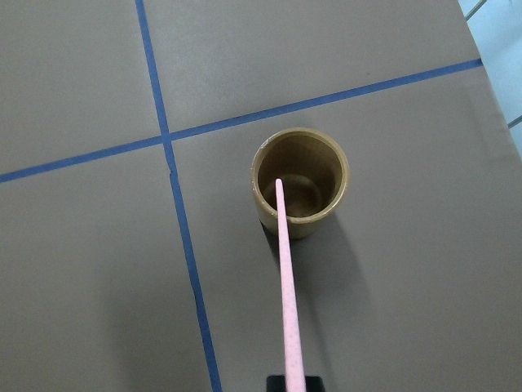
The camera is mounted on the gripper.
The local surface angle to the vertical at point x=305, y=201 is 83°.
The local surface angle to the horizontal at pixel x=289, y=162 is 88°.
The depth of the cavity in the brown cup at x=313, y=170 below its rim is 12.3 cm.
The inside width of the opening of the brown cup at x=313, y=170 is 7.5 cm.
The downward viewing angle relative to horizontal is 79°.
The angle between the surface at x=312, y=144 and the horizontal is 88°.
